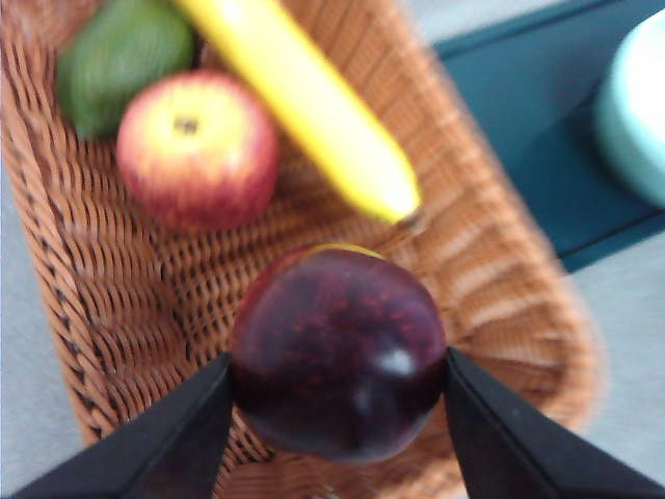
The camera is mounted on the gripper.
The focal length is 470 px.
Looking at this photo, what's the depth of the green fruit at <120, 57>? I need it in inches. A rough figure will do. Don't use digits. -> nine inches
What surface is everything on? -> A plain light grey surface.
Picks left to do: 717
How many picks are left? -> 717 picks.
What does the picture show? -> A gripper holds a dark purple, round fruit over a brown basket with a red and yellow apple, a yellow banana and a green fruit, beside a teal item with a pale turquoise object on it.
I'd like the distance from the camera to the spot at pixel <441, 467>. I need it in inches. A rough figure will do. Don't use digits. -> seven inches
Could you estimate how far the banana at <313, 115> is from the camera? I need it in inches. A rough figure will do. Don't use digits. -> nine inches
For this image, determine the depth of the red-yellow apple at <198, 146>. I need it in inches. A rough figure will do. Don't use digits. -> seven inches
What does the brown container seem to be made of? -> It seems to be made of woven wicker or a similar material.
